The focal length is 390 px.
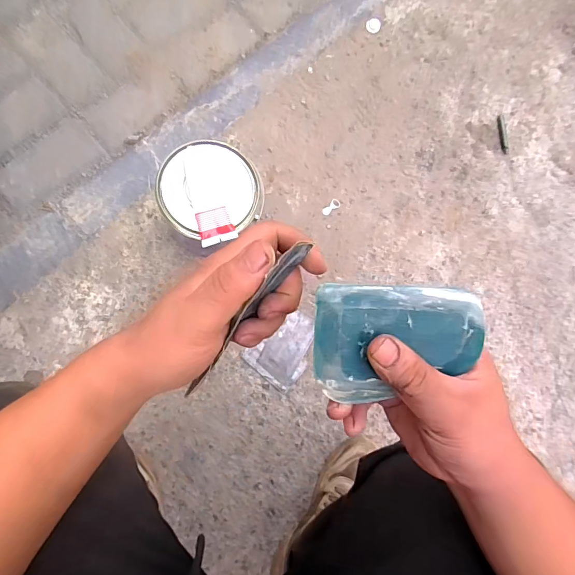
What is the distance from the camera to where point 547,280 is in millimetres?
817

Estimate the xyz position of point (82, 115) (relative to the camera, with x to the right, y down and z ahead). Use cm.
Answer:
(-38.5, -32.2, 73.2)

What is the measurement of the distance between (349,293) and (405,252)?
2.025ft

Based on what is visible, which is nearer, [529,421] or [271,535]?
[271,535]

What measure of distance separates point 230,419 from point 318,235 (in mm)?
391

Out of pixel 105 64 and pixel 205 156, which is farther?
pixel 105 64

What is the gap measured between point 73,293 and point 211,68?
1.674 feet

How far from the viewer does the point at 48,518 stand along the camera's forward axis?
10.50 inches

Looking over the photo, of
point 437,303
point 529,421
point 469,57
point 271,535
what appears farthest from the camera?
point 469,57

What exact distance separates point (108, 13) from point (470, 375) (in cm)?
91.3

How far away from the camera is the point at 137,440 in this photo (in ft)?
2.27

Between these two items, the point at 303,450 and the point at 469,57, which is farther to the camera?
the point at 469,57

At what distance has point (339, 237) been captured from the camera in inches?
31.19

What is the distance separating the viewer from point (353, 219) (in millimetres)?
795

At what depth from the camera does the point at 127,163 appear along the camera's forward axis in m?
0.74

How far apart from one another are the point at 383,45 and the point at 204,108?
0.40 m

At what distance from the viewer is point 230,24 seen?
795mm

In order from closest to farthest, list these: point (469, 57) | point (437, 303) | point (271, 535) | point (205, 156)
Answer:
1. point (437, 303)
2. point (205, 156)
3. point (271, 535)
4. point (469, 57)

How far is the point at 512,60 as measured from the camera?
2.865 feet

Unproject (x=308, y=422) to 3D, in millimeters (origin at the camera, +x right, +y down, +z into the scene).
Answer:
(40, 255, 735)

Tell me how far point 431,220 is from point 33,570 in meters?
0.80

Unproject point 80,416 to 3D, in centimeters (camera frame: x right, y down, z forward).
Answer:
(-12.5, 7.8, 23.6)

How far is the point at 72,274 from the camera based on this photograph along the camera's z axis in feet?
2.33
